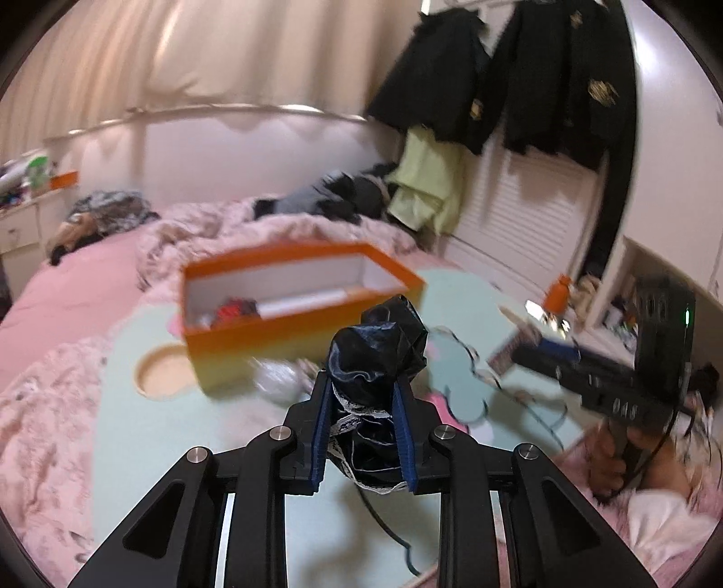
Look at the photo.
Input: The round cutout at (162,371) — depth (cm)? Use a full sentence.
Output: Measured from the camera, the round cutout at (162,371) is 22.5 centimeters away.
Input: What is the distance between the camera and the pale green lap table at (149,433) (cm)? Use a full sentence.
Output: In camera coordinates, the pale green lap table at (149,433) has a depth of 15.6 centimeters.
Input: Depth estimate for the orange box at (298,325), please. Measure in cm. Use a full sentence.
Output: Looking through the camera, the orange box at (298,325) is about 22.0 centimeters away.
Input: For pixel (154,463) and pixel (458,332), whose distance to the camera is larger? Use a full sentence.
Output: Given pixel (154,463) and pixel (458,332), the farther one from the lens is pixel (458,332).
